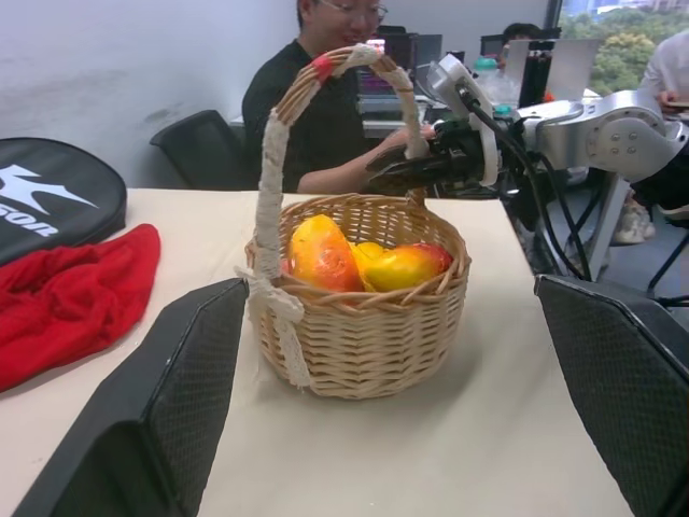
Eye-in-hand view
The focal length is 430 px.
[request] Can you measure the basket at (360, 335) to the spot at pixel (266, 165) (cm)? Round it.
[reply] Estimated: 13 cm.
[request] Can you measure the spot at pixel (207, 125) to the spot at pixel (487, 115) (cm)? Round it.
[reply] Estimated: 96 cm.
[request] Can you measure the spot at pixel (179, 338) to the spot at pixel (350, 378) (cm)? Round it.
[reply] Estimated: 26 cm.
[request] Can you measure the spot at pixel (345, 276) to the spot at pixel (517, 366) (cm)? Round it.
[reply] Estimated: 18 cm.
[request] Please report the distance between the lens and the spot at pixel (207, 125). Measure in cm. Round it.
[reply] The depth is 112 cm.
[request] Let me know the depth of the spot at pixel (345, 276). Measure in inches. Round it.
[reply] About 13 in.
